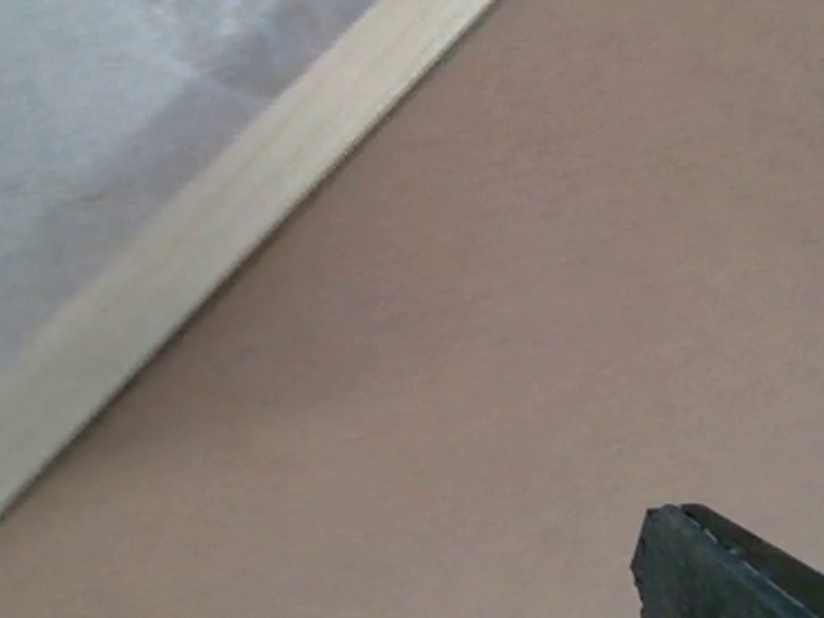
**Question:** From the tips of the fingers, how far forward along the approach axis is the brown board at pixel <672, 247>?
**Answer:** 9.6 centimetres

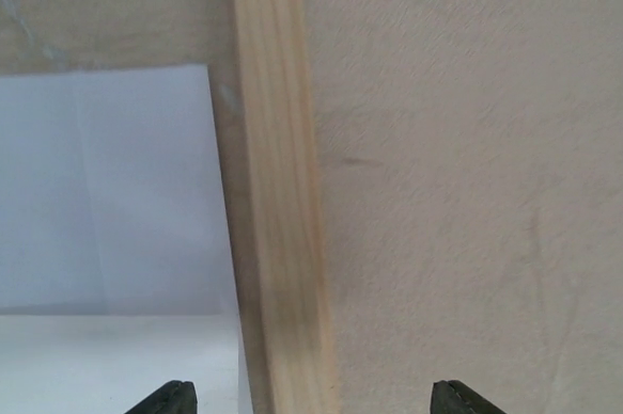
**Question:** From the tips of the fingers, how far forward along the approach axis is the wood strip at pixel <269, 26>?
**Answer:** 7.3 centimetres

